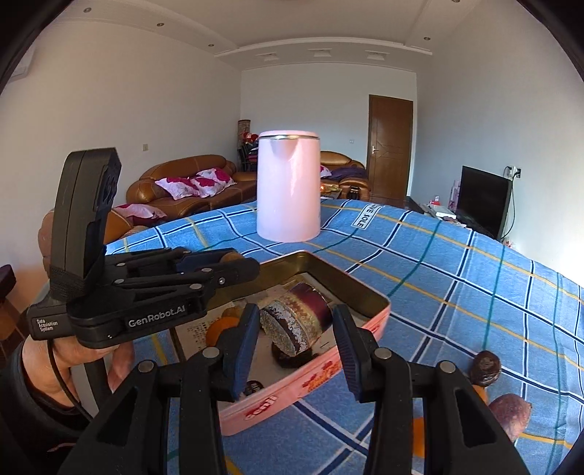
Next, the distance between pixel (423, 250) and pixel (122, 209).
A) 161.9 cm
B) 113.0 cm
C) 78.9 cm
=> A)
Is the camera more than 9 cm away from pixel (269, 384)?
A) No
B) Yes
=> B)
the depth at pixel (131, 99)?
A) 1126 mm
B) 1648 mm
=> B)
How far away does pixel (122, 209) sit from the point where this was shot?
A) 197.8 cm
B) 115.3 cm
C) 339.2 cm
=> B)
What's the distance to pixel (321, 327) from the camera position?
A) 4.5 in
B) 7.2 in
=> A)
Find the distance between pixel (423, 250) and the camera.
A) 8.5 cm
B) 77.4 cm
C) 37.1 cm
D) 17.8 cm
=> C)
